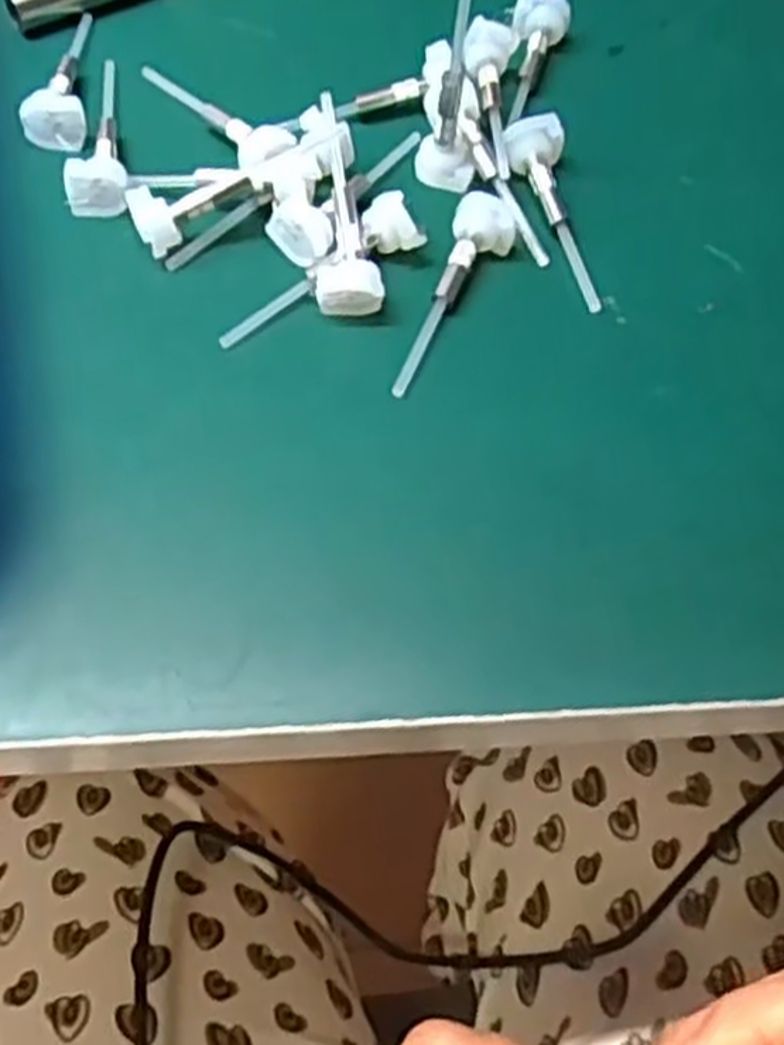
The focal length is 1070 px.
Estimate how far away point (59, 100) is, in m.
0.337
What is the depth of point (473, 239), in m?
0.295
